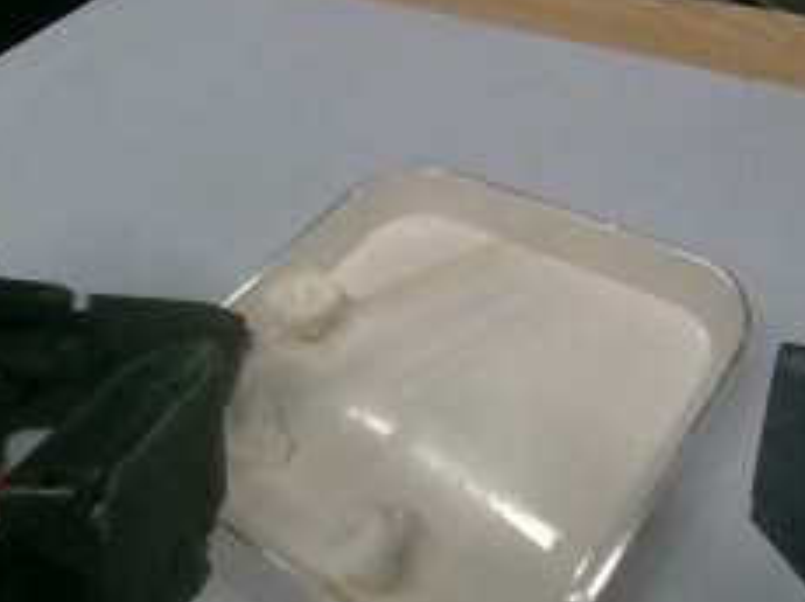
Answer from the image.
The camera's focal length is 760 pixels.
For the white cotton puff seen at <362, 558>, is its width over 3.2 centimeters? Reply YES or NO. NO
What's your best estimate of how long the white cotton puff seen at <362, 558> is? Answer in a sentence. It's about 2.4 centimeters long.
What distance separates the white cotton puff seen at <362, 558> from the camera? Tell me briefly. 20.4 centimeters, roughly.
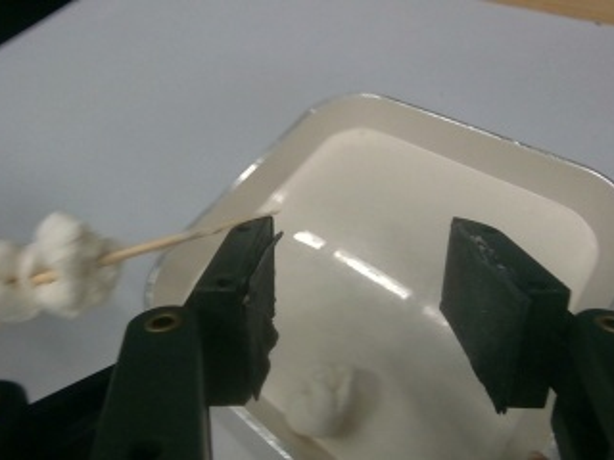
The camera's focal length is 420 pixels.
What distance separates the wooden skewer from the camera? Tell me briefly. 10.4 centimeters, roughly.
